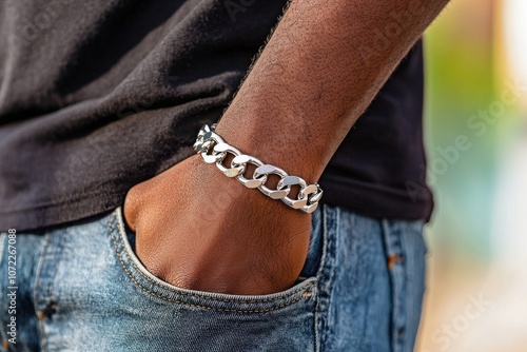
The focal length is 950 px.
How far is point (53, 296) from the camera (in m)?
0.543
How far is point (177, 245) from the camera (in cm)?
49.7
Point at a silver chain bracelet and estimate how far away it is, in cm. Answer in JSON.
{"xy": [259, 175], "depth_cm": 48.7}
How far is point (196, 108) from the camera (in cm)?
53.8
